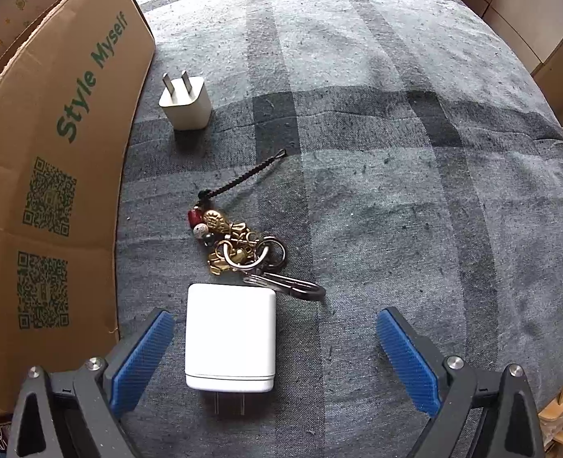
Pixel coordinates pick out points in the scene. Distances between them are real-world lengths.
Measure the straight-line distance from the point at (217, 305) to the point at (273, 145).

The point at (217, 305) and the point at (273, 145) sit about 9.6 cm from each other.

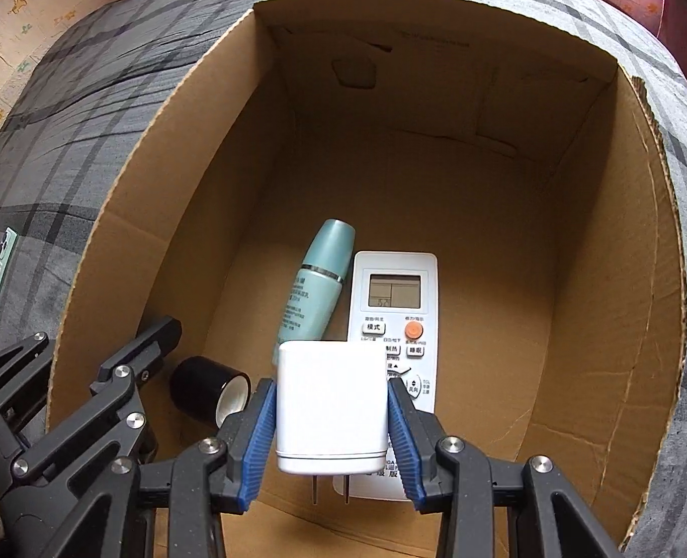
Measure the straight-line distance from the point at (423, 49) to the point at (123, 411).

The point at (423, 49) and the point at (123, 411) sit about 23.5 cm from each other.

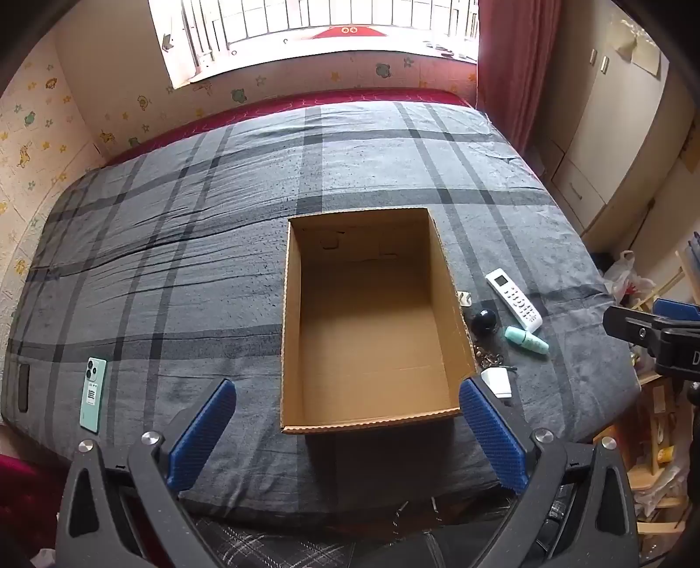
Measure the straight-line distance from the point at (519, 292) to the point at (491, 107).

The point at (519, 292) and the point at (491, 107) sit about 110.1 cm from each other.

